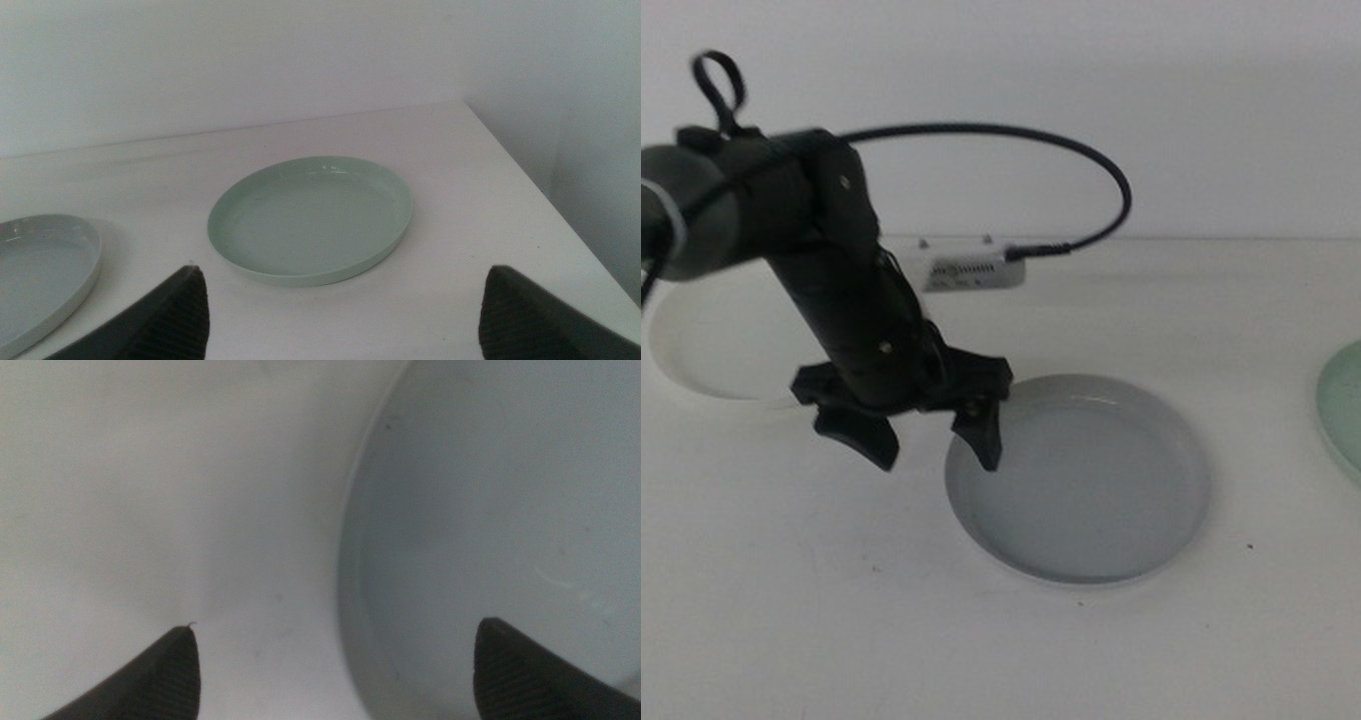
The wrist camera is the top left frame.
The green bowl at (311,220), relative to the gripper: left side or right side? Left, no doubt.
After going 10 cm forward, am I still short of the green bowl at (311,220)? Yes
